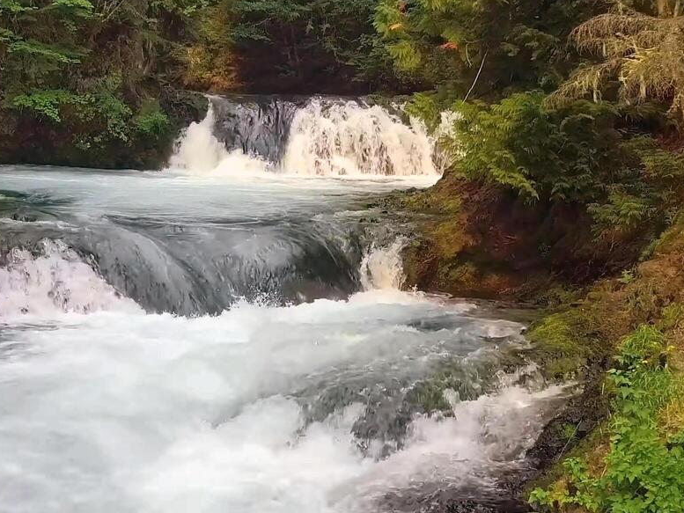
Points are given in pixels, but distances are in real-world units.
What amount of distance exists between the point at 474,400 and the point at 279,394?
5.03 ft

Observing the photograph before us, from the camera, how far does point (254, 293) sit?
34.3 ft

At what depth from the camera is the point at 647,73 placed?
7.84m

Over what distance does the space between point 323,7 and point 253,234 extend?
1530 centimetres

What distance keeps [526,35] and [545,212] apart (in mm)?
2161

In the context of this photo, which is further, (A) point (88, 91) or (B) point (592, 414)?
(A) point (88, 91)

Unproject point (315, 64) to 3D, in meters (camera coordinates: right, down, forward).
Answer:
(-0.90, -5.89, 26.19)

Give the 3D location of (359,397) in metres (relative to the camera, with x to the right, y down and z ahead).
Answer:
(0.11, 1.12, 6.83)

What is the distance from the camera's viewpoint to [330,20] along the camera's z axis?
83.2 feet

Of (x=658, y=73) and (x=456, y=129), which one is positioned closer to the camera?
(x=658, y=73)

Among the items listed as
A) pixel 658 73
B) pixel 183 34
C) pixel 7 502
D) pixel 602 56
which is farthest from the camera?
pixel 183 34

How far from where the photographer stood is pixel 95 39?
19.5 m

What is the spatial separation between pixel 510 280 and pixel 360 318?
2295mm

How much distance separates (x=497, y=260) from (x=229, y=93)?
15536 millimetres

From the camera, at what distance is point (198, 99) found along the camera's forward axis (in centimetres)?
2045

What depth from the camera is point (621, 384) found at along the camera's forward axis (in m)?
5.89

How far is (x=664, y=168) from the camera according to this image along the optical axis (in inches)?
369

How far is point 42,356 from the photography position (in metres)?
7.75

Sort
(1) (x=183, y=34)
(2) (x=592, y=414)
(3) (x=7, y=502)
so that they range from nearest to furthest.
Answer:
(3) (x=7, y=502) → (2) (x=592, y=414) → (1) (x=183, y=34)

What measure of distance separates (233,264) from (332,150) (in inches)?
375

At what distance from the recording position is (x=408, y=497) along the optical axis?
575 cm

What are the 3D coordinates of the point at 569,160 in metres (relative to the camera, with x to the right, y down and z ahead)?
(2.43, -1.06, 9.85)
